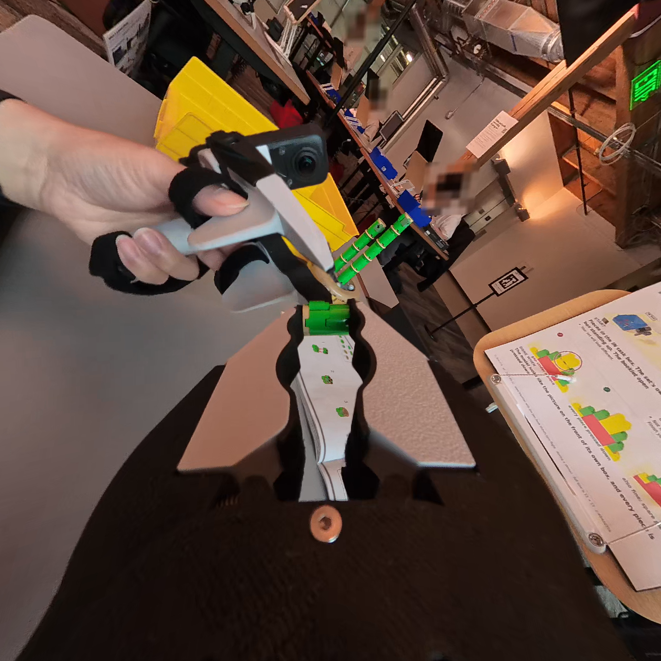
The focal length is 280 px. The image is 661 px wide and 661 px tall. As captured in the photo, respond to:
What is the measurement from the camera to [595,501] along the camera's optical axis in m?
0.315

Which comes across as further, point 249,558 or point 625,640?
point 625,640

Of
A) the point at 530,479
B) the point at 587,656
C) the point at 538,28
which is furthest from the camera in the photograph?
the point at 538,28

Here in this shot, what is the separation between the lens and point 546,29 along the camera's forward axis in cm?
311.5

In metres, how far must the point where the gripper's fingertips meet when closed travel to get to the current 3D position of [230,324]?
0.182

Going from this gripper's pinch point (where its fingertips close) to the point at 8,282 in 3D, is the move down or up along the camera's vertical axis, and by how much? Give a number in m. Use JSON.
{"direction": "up", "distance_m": 0.019}

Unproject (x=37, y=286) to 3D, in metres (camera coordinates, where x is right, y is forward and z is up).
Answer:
(-0.208, 0.197, 0.031)

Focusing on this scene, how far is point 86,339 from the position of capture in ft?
0.655

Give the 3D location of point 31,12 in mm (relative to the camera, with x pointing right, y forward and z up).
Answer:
(-1645, 1524, 1745)

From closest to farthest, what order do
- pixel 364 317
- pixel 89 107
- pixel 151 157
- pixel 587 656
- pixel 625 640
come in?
pixel 587 656
pixel 364 317
pixel 151 157
pixel 89 107
pixel 625 640

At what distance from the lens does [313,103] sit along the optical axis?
3.972 meters

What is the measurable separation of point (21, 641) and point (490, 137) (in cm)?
407.9

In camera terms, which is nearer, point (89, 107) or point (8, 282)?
point (8, 282)

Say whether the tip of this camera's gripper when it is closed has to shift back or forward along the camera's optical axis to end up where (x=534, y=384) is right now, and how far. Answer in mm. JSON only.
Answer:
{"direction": "forward", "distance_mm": 235}

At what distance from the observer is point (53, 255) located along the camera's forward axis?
21.6 centimetres

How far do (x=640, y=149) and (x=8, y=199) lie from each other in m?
5.837

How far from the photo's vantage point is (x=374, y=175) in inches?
109.73

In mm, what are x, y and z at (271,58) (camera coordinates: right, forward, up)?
(-258, 1214, 1190)

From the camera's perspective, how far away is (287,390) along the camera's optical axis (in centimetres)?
8.3

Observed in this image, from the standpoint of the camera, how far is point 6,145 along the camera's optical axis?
6.03 inches

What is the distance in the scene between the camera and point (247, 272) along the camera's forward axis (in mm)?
193

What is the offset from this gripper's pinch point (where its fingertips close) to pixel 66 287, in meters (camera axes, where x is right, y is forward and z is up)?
(-0.198, 0.056, 0.019)

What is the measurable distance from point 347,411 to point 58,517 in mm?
256

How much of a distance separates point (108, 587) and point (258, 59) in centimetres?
175.3

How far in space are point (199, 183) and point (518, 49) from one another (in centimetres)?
539.9

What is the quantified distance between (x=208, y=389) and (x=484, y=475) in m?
0.076
